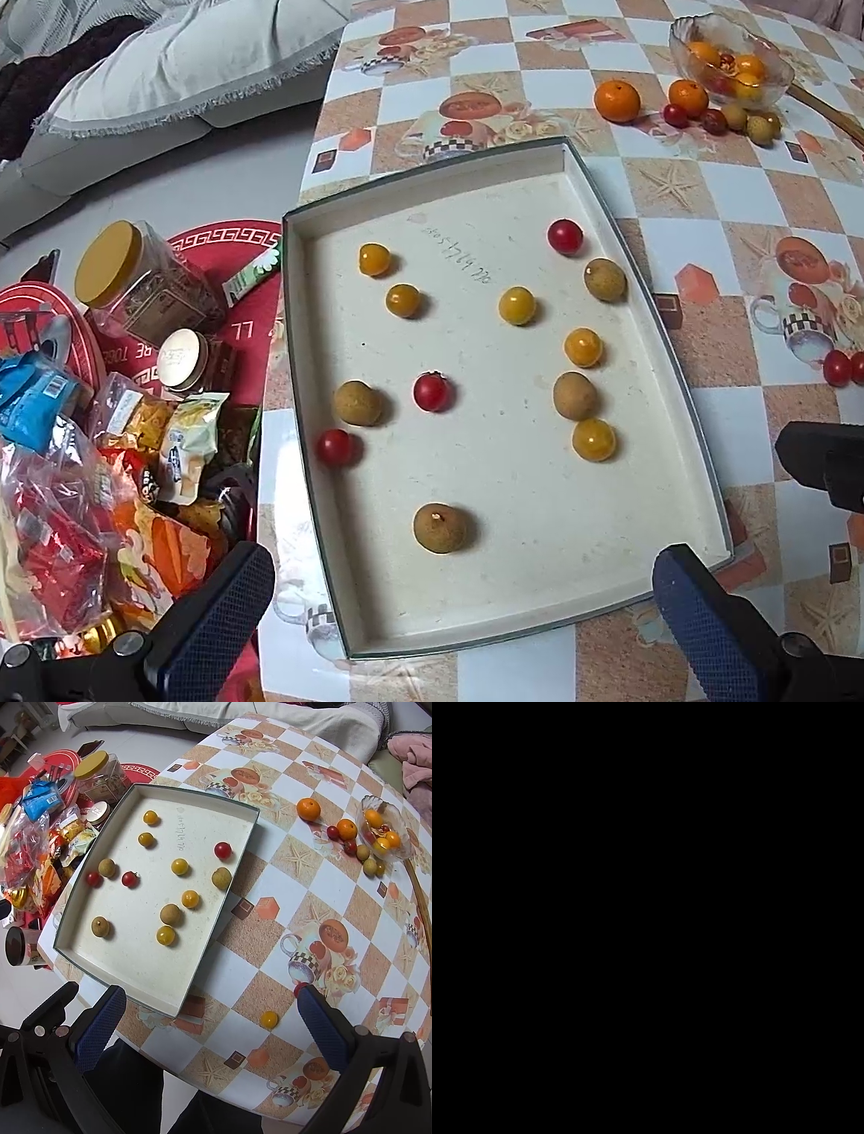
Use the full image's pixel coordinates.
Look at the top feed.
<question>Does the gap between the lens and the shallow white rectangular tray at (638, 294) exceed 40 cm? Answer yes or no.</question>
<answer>No.</answer>
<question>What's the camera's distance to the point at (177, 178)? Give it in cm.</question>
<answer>~131.3 cm.</answer>
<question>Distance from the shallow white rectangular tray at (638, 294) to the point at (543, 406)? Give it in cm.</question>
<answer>~9.0 cm.</answer>
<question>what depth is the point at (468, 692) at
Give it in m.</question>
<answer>~0.204 m.</answer>
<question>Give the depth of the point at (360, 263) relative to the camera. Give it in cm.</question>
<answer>~30.0 cm.</answer>
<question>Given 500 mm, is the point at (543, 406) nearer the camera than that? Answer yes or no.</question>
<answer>Yes.</answer>
